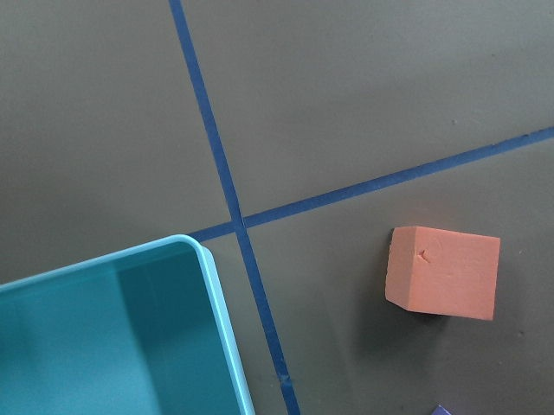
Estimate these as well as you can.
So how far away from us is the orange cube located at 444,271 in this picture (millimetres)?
~288 mm

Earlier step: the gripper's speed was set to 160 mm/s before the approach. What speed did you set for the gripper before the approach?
160 mm/s

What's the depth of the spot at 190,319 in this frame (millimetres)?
~334 mm

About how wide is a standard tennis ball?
A standard tennis ball is about 6.7 centimetres across.

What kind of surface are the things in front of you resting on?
A flat grey surface with blue lines

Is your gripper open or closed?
Can't tell; the gripper isn't visible

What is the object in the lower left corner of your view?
It is a teal, open-topped container, like a bin or tray.

